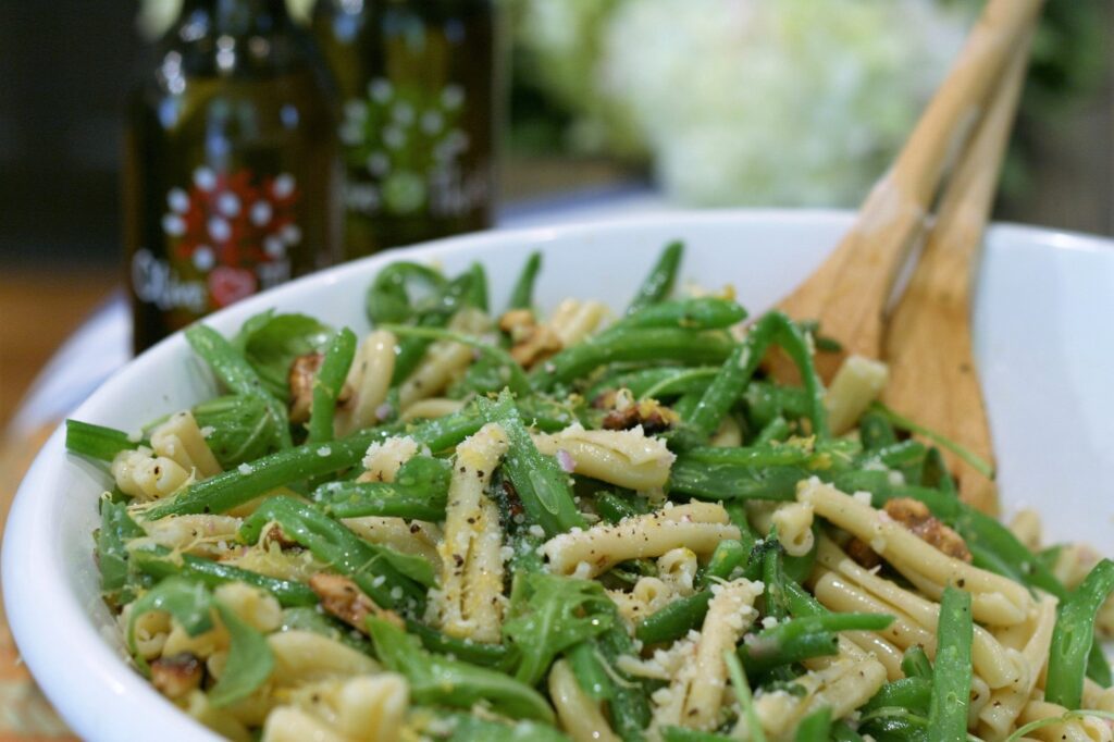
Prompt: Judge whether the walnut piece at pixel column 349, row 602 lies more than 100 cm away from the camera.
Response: nope

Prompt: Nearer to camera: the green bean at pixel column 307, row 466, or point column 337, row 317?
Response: the green bean at pixel column 307, row 466

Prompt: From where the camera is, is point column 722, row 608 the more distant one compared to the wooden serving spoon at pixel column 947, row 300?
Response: nope

